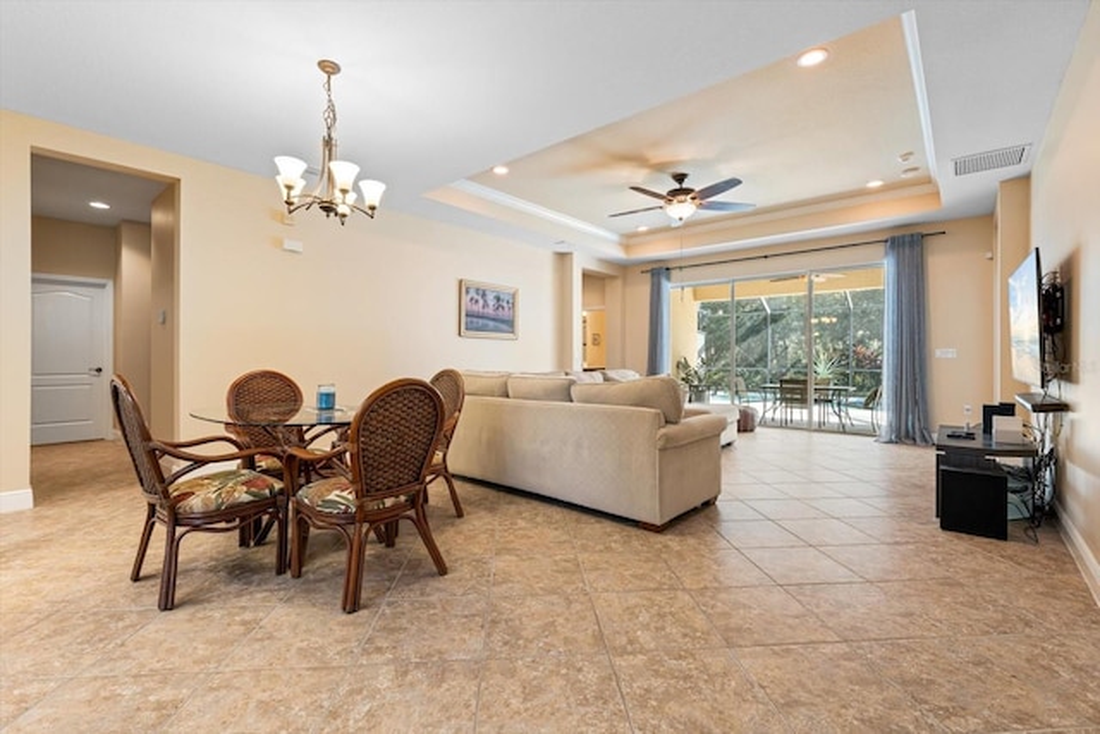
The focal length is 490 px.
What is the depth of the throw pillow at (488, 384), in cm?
396.9
